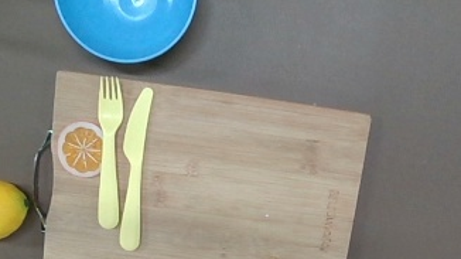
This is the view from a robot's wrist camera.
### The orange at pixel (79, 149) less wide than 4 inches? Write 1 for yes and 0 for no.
1

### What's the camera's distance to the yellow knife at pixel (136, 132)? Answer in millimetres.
The depth is 572 millimetres.

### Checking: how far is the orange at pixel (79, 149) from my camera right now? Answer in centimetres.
It's about 57.4 centimetres away.

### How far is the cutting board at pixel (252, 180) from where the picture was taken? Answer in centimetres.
The cutting board at pixel (252, 180) sits about 58.7 centimetres away.

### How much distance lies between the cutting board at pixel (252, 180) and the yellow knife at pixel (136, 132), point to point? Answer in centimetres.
Around 13.1 centimetres.

